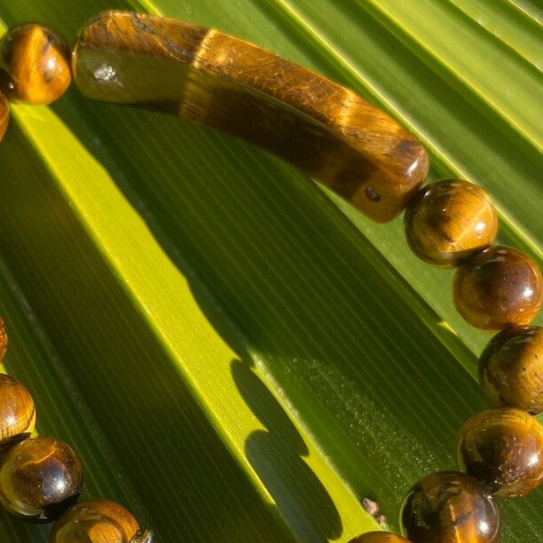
How long is the curved tube bead at 254,103 at its longest point? Use a full sentence. Answer: The true length of the curved tube bead at 254,103, not its pixel size, is 37 mm.
Looking at the curved tube bead at 254,103, how wide is it? Use a full sentence. Answer: The width across the curved tube bead at 254,103 works out to 9 mm.
Where along the depth axis is the curved tube bead at 254,103, counting from the camera? Use a full sentence. Answer: Seen from the camera, the curved tube bead at 254,103 lies at a depth of 109 mm.
